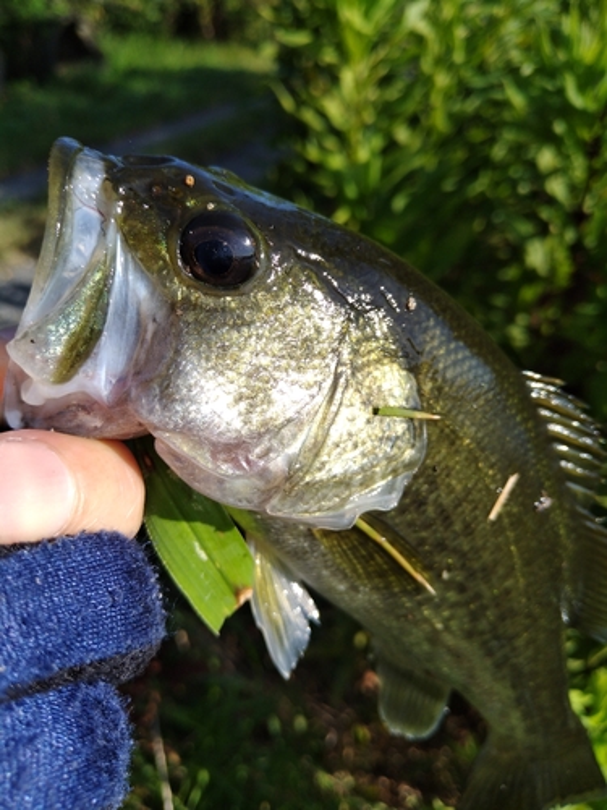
Check whether the green leaf located at x=195, y=541 measures more than 30 mm from side to side. Write 1 for yes and 0 for no. 0
At what distance from the camera does the green leaf located at x=195, y=541 appear? Roughly is fine. Use a full sentence. From where the picture was taken, the green leaf located at x=195, y=541 is about 191 mm away.
